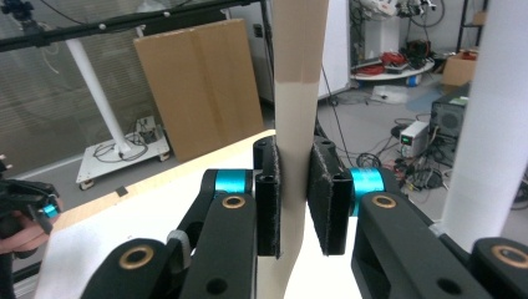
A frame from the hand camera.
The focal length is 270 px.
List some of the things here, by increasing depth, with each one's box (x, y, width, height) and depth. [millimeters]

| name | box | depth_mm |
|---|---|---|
| white pole | [443, 0, 85, 252] | 86 |
| white pole | [258, 0, 71, 298] | 92 |
| white power supply box | [400, 121, 28, 37] | 1523 |
| white pole | [66, 39, 65, 114] | 1757 |
| brown cardboard box | [134, 20, 130, 142] | 1874 |
| white wheeled base | [76, 126, 93, 65] | 1999 |
| brown cardboard box | [442, 52, 35, 34] | 2137 |
| brown cardboard box | [472, 11, 15, 15] | 2279 |
| whiteboard | [319, 0, 31, 98] | 2418 |
| white wheeled base | [351, 61, 84, 26] | 2534 |
| white pole | [365, 16, 36, 43] | 2671 |

